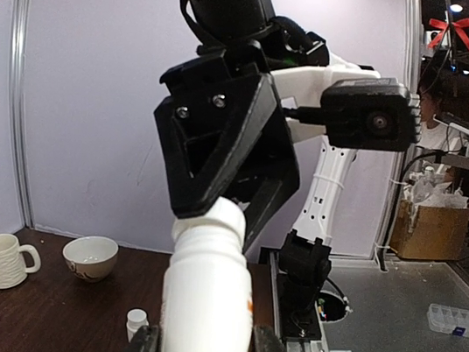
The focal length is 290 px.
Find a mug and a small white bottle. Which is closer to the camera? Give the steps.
Mug: at (5, 271), depth ≈ 48.5 cm
Small white bottle: at (206, 315), depth ≈ 8.4 cm
Depths: 8.4 < 48.5
Closer: small white bottle
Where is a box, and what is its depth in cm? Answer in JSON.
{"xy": [439, 228], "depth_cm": 60.9}
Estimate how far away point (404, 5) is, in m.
0.498
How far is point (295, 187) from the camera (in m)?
0.171
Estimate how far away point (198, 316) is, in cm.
8.4
